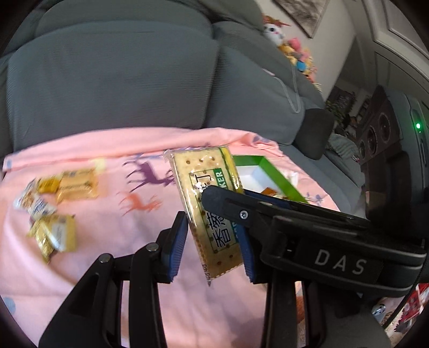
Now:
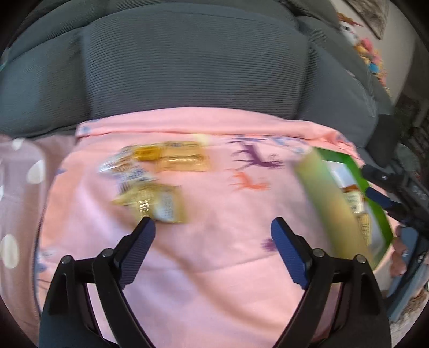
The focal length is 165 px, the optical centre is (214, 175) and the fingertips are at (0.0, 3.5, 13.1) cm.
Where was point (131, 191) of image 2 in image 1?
[35, 224]
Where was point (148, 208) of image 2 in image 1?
[47, 239]
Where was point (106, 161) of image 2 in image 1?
[20, 196]
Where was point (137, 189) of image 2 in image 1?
[38, 223]
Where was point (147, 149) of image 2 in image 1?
[48, 181]
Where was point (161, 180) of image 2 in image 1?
[59, 211]
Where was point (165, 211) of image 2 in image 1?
[57, 242]
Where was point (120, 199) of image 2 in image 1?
[31, 232]
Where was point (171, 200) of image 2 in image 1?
[62, 230]
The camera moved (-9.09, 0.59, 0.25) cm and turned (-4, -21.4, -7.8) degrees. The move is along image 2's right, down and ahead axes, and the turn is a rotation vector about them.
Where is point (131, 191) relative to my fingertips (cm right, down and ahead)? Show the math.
Match in image 1: (35, 224)
Lens distortion: too large to triangulate
Estimated depth ~ 20.8 cm
Right of the camera ~ -11.6 cm
Down from the camera ~ 2.2 cm
From the fingertips = (right, down, depth) - fingertips = (-11.6, 2.2, 20.8) - (0.0, 3.5, 13.1) = (-11.6, -1.3, 7.7) cm
Between the fingers? no
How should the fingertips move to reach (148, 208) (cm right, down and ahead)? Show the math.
Match in image 1: (47, 239)
Lens distortion: too large to triangulate
Estimated depth ~ 20.0 cm
Right of the camera ~ -8.6 cm
Down from the camera ~ 4.2 cm
From the fingertips = (right, down, depth) - fingertips = (-8.6, 4.2, 20.0) - (0.0, 3.5, 13.1) = (-8.6, 0.7, 6.9) cm
Between the fingers? no
